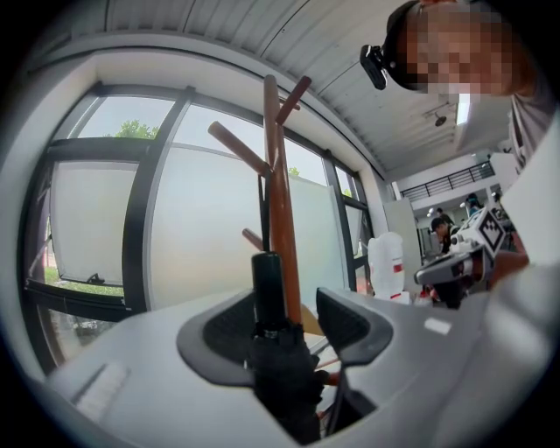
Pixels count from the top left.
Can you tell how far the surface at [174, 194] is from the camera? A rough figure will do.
614 millimeters
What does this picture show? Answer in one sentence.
A gripper is in front of a brown wooden stand with pegs, with a black item hanging from it, in a bright room with large windows.
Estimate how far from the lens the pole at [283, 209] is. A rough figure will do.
158 millimeters
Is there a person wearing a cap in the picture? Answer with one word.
Yes
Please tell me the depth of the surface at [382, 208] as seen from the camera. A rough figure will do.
1832 millimeters
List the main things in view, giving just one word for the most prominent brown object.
Rack
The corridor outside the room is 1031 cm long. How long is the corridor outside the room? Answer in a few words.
1031 cm
